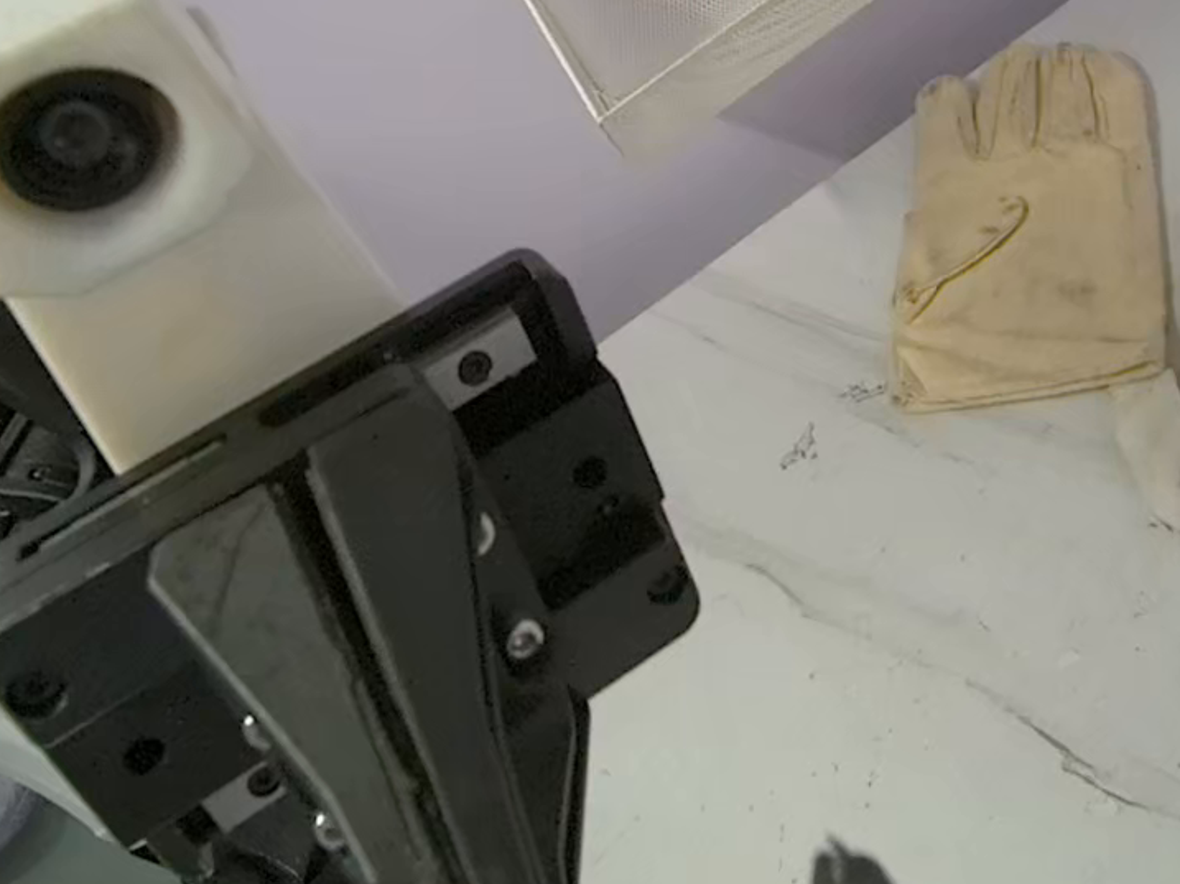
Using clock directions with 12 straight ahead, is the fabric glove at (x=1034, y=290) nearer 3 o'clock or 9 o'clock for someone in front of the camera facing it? 9 o'clock
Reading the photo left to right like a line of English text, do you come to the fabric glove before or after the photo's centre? after
